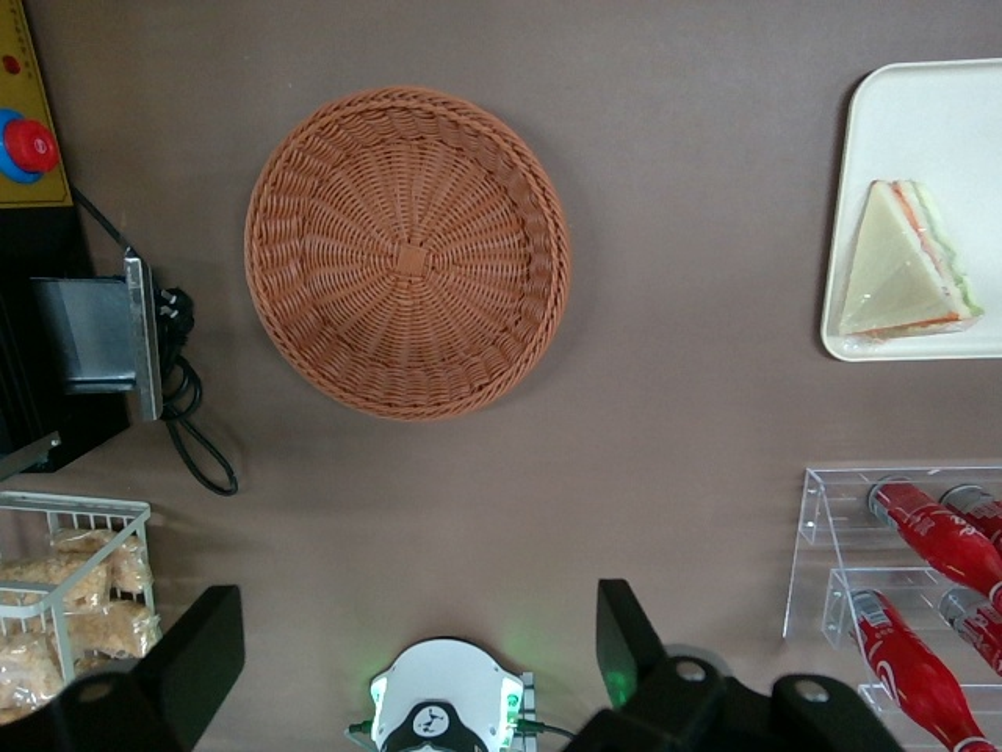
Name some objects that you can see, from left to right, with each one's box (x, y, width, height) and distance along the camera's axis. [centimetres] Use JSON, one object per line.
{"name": "plastic-wrapped bread", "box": [0, 553, 110, 58], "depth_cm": 67.8}
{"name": "white wire basket", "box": [0, 492, 155, 191], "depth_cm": 70.8}
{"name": "red emergency stop button", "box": [3, 119, 56, 53], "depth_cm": 52.1}
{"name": "plastic-wrapped bread", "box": [53, 528, 99, 66], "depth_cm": 68.5}
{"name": "plastic-wrapped bread", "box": [67, 600, 93, 58], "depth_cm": 70.0}
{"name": "round brown wicker basket", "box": [246, 88, 324, 332], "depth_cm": 58.6}
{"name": "clear acrylic rack", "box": [783, 467, 219, 283], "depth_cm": 67.5}
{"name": "white rectangular tray", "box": [820, 60, 182, 302], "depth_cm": 53.7}
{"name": "red bottle", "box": [852, 591, 145, 161], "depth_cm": 49.9}
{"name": "red bottle", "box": [869, 479, 133, 132], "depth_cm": 55.2}

